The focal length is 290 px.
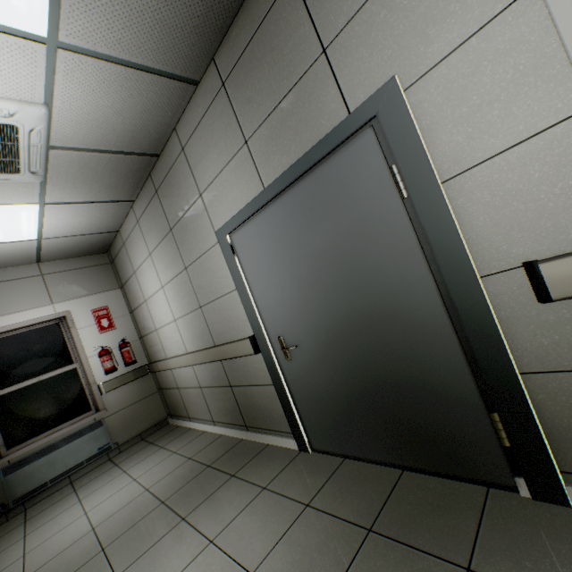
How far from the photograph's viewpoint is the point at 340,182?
67.7 inches

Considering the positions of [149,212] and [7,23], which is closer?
[7,23]

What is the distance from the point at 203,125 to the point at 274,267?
1.42m

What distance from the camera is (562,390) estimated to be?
4.14ft

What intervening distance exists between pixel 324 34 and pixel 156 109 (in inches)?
63.1

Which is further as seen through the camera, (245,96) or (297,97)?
(245,96)

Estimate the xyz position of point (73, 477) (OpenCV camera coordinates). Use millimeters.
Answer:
(-3076, 2778, 4145)

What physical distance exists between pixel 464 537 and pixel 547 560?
1.01ft

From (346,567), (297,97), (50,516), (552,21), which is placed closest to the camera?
(552,21)

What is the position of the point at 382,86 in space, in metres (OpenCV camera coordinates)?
(0.48, -1.00, 1.43)

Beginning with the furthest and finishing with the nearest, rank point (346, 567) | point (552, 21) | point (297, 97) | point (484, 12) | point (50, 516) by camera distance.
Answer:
point (50, 516), point (297, 97), point (346, 567), point (484, 12), point (552, 21)

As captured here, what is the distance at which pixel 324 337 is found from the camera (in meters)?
2.11

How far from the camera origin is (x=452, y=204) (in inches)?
54.1

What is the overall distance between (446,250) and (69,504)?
4822 millimetres

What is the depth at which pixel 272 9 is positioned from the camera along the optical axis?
5.82 ft

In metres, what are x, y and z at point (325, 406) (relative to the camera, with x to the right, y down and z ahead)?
(0.32, 0.96, 2.28)

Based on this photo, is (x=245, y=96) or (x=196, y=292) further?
(x=196, y=292)

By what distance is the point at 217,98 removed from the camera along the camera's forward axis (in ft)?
7.53

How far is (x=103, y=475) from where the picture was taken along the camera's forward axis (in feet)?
12.9

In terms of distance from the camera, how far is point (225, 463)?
9.68ft

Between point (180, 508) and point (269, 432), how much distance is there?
3.24 feet

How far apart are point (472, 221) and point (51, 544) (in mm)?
4354

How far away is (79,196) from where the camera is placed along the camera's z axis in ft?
10.7
